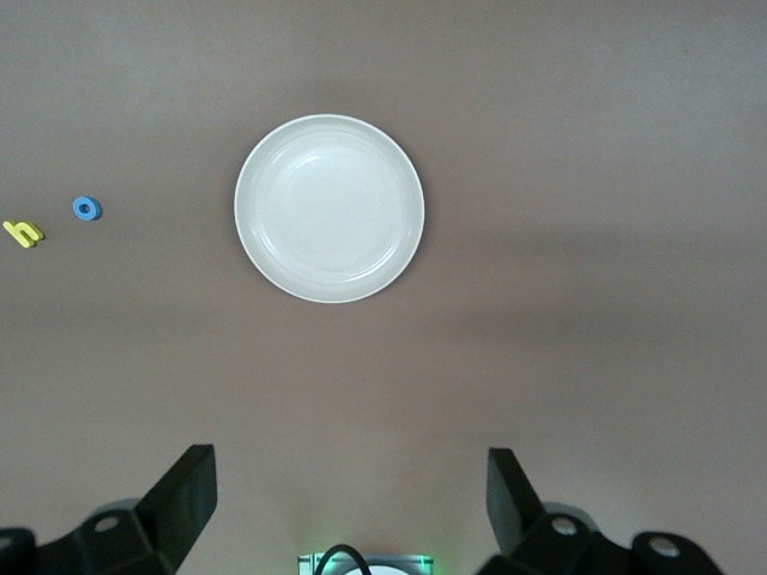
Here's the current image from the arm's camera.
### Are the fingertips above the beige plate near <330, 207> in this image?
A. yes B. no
B. no

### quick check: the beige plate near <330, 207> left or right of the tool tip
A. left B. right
A. left

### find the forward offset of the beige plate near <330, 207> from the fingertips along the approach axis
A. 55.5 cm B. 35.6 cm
B. 35.6 cm

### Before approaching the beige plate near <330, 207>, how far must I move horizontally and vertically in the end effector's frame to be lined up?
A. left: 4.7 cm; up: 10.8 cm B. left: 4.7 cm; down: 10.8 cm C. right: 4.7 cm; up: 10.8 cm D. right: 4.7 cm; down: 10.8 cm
A. left: 4.7 cm; up: 10.8 cm

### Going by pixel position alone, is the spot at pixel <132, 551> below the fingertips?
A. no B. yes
B. yes

